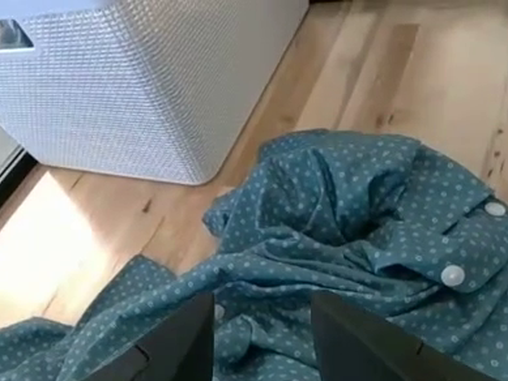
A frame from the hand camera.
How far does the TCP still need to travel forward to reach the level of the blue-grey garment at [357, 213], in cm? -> Close to 17 cm.
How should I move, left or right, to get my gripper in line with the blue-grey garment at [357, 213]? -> Hmm, right.
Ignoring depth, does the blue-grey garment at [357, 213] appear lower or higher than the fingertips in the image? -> The blue-grey garment at [357, 213] is higher in the image.
